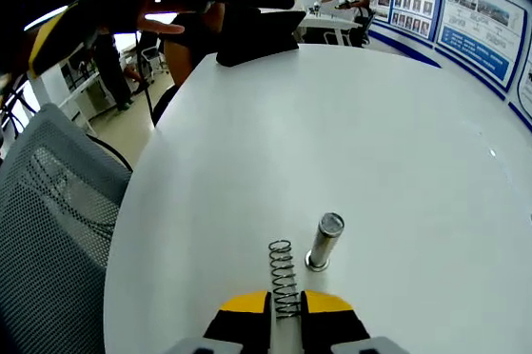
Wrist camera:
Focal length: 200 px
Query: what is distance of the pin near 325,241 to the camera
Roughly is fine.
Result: 9 cm.
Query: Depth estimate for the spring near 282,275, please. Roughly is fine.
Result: 13 cm.
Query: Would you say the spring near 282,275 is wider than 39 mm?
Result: No.
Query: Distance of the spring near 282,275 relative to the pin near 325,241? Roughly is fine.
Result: 5 cm.
